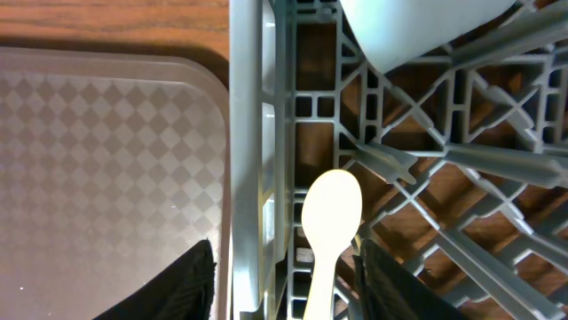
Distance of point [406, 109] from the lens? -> Around 16.7 centimeters.
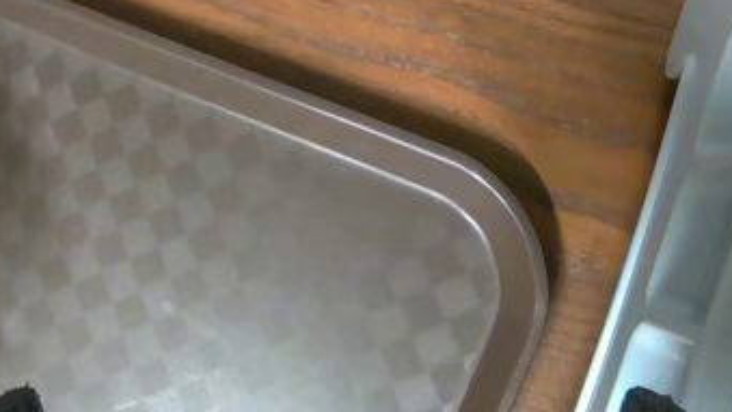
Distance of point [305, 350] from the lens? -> Around 24.4 centimeters.
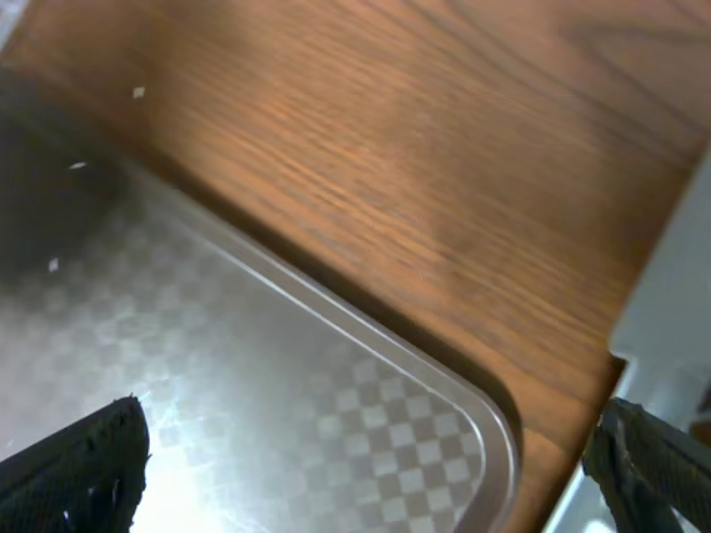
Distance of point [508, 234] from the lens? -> Around 27.7 centimeters.
